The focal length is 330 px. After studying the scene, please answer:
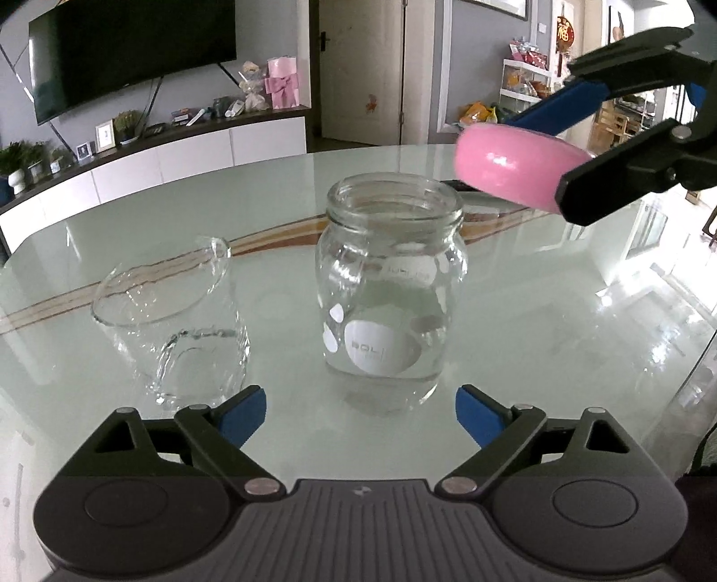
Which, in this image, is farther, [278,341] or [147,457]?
[278,341]

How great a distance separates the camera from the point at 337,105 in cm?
313.2

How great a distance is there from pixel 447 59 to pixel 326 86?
135.8 centimetres

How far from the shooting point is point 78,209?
1.523 meters

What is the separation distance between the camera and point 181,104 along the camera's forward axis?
1.841 meters

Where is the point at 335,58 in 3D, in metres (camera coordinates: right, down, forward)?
(-0.216, -2.455, 2.704)

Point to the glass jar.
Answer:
(390,291)

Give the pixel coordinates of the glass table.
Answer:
[560,349]

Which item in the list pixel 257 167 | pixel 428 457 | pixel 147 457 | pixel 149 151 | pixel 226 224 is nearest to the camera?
pixel 147 457

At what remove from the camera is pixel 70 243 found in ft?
1.371

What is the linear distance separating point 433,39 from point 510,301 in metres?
2.821

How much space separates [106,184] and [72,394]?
2046mm

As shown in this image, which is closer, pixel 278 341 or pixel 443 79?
pixel 278 341

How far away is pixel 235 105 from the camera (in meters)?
1.891

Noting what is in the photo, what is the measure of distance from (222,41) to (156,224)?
2063 millimetres

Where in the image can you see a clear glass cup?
(175, 331)

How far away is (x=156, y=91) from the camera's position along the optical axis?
1680 mm

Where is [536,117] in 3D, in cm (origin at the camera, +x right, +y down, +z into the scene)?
(11.6, -12.3, 17.3)

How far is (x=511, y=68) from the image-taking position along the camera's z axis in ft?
7.810

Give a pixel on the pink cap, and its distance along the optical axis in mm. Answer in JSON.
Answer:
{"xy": [516, 168], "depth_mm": 135}

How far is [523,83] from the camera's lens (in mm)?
2430
